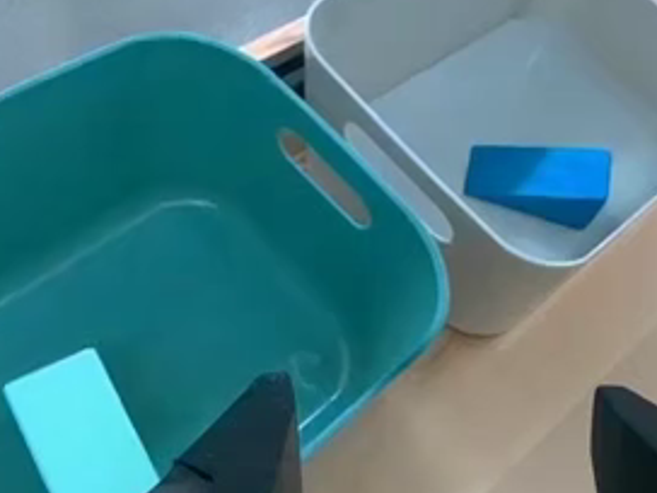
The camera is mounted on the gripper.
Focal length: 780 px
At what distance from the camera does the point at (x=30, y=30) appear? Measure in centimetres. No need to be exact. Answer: It's 148 cm away.
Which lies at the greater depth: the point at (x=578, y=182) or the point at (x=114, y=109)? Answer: Probably the point at (x=578, y=182).
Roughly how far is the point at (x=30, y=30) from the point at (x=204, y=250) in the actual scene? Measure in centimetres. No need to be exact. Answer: Around 131 cm.
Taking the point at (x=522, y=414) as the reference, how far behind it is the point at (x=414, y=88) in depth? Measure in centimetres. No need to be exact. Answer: Roughly 7 cm.
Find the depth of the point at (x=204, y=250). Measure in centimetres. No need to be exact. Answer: I'd say 33 cm.
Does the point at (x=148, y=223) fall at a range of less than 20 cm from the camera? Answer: no
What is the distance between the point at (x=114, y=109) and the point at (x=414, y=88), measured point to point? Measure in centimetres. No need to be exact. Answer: My estimate is 15 cm.
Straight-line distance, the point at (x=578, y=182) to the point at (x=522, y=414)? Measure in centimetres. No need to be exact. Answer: Somewhere around 11 cm.
